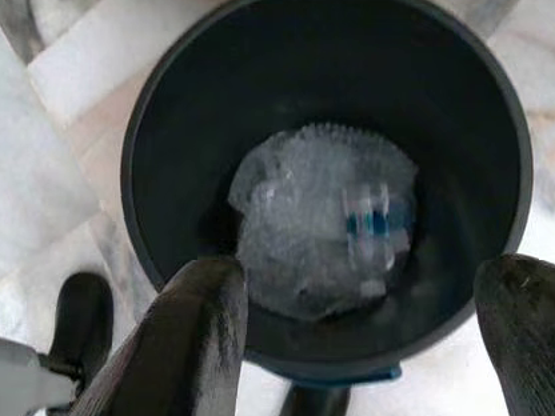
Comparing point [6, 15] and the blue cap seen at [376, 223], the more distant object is point [6, 15].
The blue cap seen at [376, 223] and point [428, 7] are 27.1 centimeters apart.
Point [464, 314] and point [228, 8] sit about 27.5 centimeters from each other.
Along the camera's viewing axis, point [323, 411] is 60.7 centimeters out.
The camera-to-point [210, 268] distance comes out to 8.7 centimeters.
